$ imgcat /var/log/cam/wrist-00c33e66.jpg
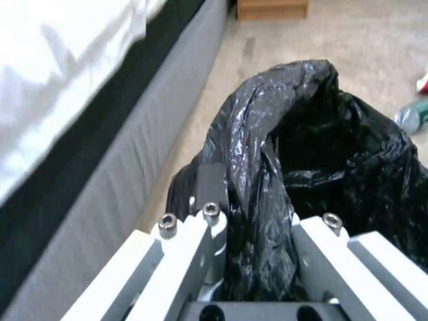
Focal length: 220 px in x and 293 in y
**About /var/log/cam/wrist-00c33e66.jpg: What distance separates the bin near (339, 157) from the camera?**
7.5 inches

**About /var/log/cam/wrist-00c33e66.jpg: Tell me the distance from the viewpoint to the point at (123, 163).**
18.1 inches

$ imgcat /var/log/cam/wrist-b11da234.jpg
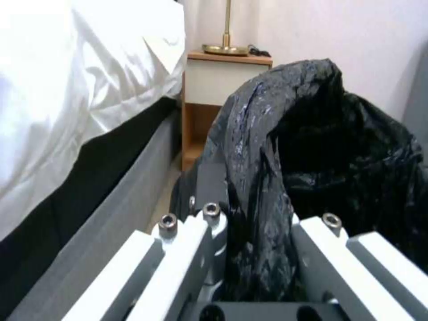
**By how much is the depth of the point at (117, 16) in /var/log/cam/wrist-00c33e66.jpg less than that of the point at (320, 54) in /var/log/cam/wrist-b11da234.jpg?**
34.1 inches

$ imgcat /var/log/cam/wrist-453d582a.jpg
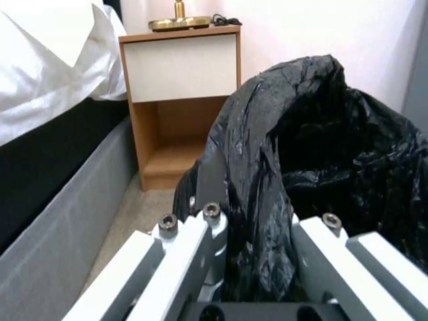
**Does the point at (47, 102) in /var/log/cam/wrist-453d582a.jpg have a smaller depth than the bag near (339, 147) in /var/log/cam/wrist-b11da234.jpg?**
no

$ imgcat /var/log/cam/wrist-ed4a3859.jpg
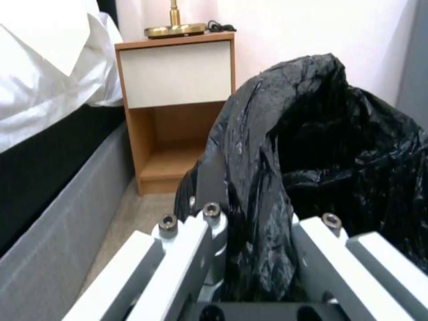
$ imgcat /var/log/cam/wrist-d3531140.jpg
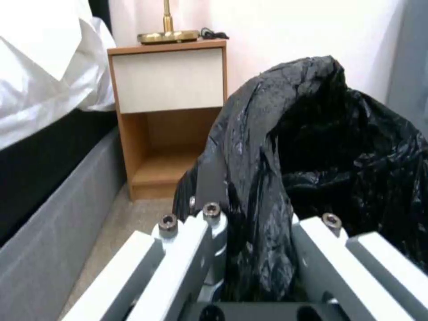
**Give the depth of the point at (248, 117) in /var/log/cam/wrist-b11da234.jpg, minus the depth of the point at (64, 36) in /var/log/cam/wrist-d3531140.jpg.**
-12.4 inches

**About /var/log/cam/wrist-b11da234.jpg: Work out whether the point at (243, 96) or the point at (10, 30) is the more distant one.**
the point at (10, 30)

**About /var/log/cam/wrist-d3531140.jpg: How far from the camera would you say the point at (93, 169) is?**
28.3 inches

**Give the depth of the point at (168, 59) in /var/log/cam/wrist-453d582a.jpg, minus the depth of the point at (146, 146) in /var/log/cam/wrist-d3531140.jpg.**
-12.9 inches

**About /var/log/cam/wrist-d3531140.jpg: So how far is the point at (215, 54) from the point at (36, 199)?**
22.8 inches

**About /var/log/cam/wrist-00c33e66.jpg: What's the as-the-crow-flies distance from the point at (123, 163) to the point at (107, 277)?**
16.6 inches

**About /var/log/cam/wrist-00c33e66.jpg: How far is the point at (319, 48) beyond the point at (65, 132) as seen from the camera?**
27.0 inches

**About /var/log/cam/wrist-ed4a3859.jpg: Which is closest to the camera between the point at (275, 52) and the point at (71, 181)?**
the point at (71, 181)

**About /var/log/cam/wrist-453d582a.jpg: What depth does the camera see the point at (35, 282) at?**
16.7 inches

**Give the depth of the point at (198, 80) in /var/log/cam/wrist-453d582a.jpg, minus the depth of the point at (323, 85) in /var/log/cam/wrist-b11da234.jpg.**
22.5 inches

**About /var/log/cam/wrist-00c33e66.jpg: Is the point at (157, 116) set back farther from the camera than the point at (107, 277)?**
yes

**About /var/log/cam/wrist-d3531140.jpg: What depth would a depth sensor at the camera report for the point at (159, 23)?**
38.4 inches

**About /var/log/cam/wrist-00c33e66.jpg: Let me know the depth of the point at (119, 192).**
18.1 inches

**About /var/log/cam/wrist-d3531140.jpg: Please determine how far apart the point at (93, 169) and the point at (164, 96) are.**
11.8 inches

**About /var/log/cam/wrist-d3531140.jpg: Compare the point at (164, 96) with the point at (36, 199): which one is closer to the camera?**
the point at (36, 199)

